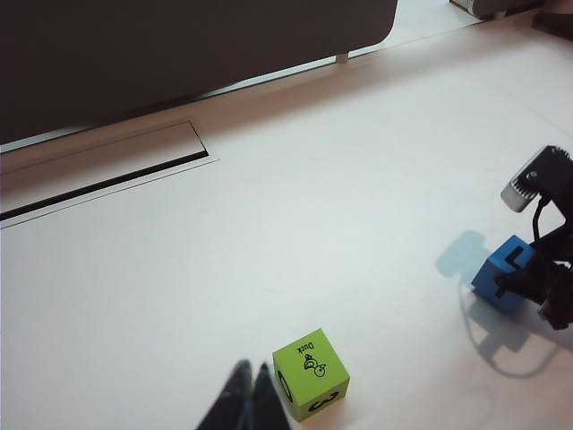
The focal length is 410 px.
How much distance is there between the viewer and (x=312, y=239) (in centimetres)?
50.9

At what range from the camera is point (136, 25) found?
1.795 ft

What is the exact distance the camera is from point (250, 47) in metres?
0.653

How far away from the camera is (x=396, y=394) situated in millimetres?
390

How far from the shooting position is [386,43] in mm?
834

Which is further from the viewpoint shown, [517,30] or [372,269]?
[517,30]

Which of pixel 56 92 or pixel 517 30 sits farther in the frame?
pixel 517 30

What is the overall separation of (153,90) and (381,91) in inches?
15.13

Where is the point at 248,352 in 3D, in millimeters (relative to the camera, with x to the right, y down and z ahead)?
(-47, 139, 416)

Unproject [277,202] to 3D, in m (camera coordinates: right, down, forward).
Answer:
(-0.023, -0.018, 0.549)

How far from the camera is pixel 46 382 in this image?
39.6cm

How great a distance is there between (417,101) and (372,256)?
344mm

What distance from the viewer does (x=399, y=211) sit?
54.0 cm

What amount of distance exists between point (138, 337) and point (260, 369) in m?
0.133

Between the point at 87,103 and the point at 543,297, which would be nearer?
the point at 543,297

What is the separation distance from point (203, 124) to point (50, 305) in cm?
34.5

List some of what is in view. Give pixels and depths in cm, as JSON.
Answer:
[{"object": "blue block", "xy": [503, 271], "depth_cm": 41.4}]

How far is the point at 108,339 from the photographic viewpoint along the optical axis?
425 millimetres
